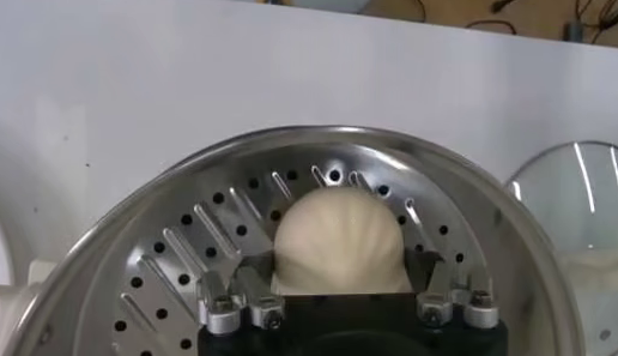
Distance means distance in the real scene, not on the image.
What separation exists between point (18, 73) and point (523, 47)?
51.3 cm

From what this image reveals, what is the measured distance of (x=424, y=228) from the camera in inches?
10.75

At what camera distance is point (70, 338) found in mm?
224

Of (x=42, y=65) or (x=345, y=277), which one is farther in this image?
(x=42, y=65)

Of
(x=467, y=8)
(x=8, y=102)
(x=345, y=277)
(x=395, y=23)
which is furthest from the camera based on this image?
(x=467, y=8)

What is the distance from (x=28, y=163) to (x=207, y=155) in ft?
0.853

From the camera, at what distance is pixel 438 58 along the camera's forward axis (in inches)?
16.66

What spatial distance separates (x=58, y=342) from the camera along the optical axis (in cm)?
20.7

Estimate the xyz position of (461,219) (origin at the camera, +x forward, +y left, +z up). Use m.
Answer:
(0.275, -0.109, -0.030)

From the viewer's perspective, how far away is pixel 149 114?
14.82 inches

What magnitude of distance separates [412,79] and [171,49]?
245 mm

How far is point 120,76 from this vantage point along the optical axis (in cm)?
36.9

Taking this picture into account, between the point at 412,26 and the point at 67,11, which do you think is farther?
the point at 412,26

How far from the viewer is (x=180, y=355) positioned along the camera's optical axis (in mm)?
252

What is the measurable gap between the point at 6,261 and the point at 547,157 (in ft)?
1.832

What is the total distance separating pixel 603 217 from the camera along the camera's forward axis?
476 mm

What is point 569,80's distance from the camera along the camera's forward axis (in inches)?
17.89

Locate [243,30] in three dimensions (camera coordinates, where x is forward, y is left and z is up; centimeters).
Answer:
(38.5, 6.3, 14.3)

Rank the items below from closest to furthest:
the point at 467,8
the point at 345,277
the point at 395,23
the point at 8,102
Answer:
the point at 345,277, the point at 8,102, the point at 395,23, the point at 467,8

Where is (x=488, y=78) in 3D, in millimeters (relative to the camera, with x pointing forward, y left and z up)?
(435, -204, 113)

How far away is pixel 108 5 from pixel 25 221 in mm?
208

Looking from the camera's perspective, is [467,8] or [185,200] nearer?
[185,200]

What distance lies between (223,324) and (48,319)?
3.37 inches
